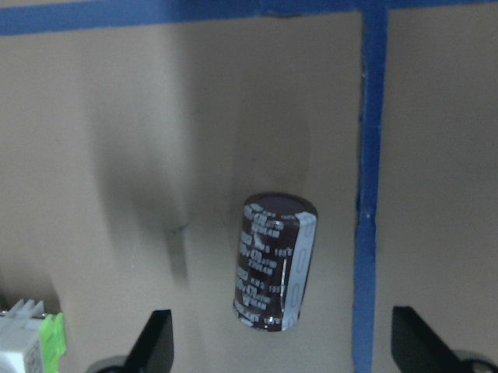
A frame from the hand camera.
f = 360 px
### In the real world, how wide is the capacitor @ (278,221) (cm)?
Approx. 2.9 centimeters.

### Measure longest side of the capacitor @ (278,221). (Unit: cm)
Approx. 5.7 centimeters.

### Depth of the capacitor @ (278,221) from the viewer (cm)?
Approx. 13.6 centimeters.

